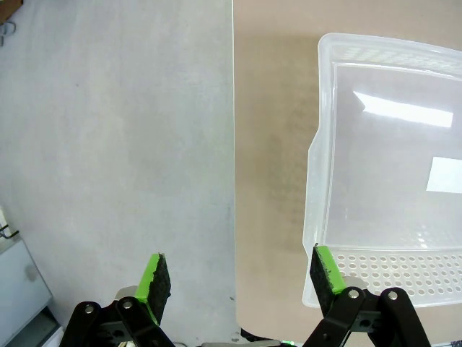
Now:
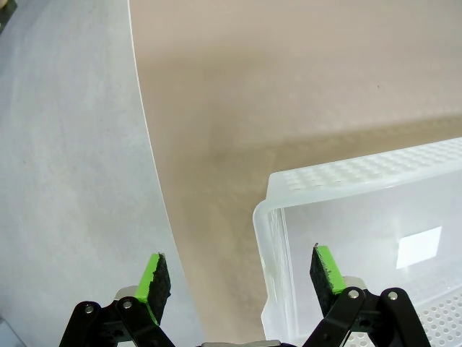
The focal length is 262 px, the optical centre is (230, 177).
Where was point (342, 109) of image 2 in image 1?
[392, 23]
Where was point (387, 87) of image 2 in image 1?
[429, 17]
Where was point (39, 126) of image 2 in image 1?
[98, 53]
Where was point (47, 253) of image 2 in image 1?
[81, 176]
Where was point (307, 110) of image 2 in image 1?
[365, 17]
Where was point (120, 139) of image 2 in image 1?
[177, 75]
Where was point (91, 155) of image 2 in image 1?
[146, 86]
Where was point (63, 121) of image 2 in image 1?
[124, 51]
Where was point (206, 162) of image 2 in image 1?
[277, 40]
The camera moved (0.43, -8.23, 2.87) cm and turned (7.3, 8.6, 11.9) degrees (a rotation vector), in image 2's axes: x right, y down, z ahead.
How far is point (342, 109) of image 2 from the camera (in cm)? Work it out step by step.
Same point in image 1: (392, 23)
Lens distortion: too large to triangulate
Depth ≈ 16.6 cm
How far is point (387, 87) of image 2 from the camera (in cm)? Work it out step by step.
Same point in image 1: (429, 17)
Lens distortion: too large to triangulate
Depth ≈ 15.7 cm
